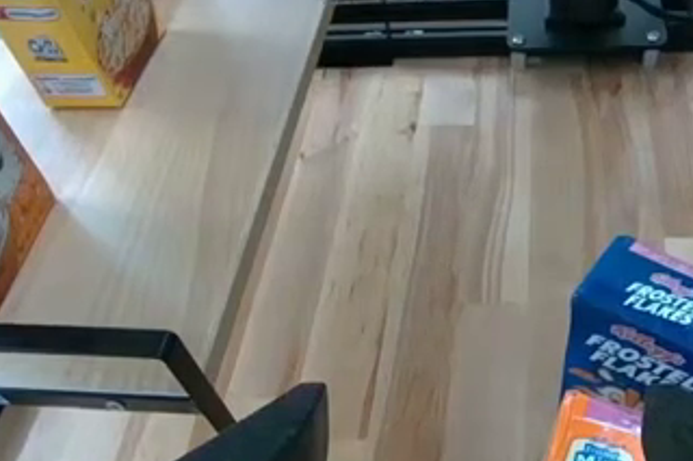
(1) On a centred gripper, which side is a bumper pad against the blue cereal box near x=670, y=323 least needed, right or left?
Solution: left
(2) Which side edge, left or right, could the blue cereal box near x=670, y=323 reach with the shorter sideways trip?
Solution: right
